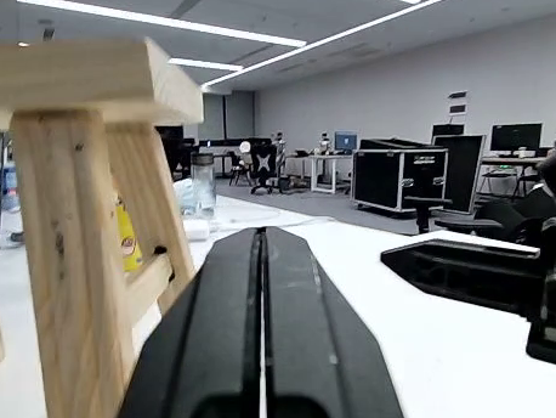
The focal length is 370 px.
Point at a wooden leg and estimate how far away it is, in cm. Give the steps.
Position in the image: (72, 232)
Opposite edges: (33, 298), (125, 286)
Size in the image = √((125 - 33)² + (298 - 286)²) = 93 px
Real size ≈ 3.8 cm
Distance = focal length × real size / size in the image = 370 × 3.8 / 93 = 15.1 cm
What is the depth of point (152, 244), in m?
0.258
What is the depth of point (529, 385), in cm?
29.3
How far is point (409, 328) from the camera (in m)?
0.388
